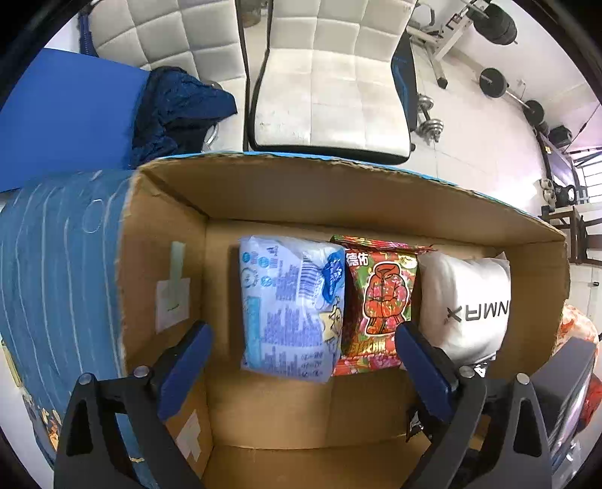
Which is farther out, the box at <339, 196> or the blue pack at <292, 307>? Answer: the blue pack
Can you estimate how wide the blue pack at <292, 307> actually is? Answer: 0.07 m
